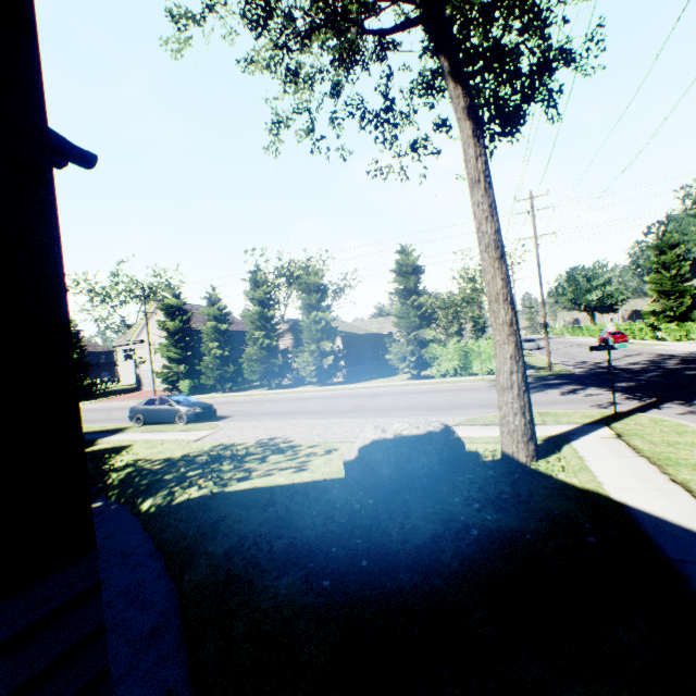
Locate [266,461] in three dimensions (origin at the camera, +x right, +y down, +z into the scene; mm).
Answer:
(-2470, 3465, 10609)

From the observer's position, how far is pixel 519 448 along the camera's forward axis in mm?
8188

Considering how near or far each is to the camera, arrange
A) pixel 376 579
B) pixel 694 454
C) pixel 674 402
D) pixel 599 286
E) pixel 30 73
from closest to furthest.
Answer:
pixel 30 73
pixel 376 579
pixel 694 454
pixel 674 402
pixel 599 286

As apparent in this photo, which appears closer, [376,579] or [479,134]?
[376,579]

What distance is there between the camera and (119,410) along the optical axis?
2970 cm

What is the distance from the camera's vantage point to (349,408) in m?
18.2

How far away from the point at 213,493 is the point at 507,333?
8063 millimetres

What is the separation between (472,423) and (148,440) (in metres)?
13.5

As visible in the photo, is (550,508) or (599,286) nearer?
(550,508)

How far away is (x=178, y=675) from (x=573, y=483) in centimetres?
730

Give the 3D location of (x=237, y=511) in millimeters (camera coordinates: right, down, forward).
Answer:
(-2368, 3511, 7465)

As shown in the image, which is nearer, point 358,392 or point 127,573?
point 127,573

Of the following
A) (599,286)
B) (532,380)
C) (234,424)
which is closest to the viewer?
(234,424)

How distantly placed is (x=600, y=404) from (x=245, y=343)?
153 ft

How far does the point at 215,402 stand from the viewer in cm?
2744

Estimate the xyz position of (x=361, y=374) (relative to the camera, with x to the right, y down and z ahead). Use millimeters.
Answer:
(1458, 2857, 37312)

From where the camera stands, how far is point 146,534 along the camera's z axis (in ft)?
26.5

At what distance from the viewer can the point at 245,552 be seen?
597 cm

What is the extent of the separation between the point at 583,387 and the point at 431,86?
47.4ft

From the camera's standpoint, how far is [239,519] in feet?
23.4

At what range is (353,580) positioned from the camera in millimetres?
4777

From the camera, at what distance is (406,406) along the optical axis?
17.0 meters

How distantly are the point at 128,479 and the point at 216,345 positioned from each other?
24.4 meters
